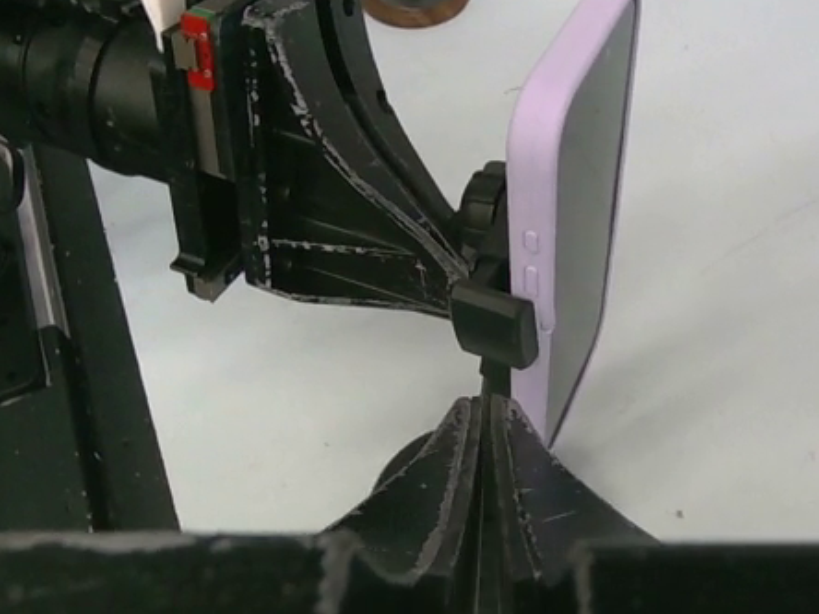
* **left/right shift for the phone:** right: 2 cm
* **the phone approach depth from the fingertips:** 7 cm
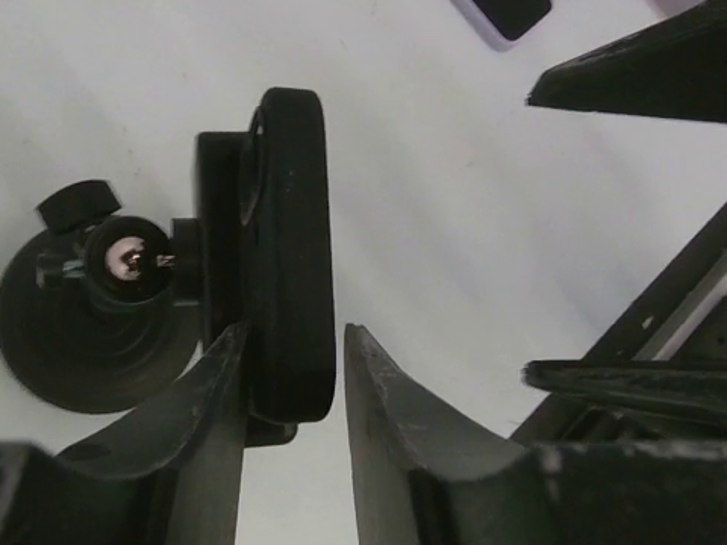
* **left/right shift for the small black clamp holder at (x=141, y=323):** left: 9 cm
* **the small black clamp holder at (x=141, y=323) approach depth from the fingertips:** 10 cm
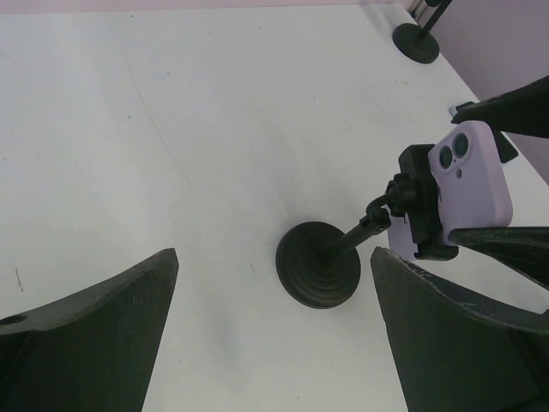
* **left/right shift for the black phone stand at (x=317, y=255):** right: 5 cm
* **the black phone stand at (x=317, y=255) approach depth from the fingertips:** 14 cm
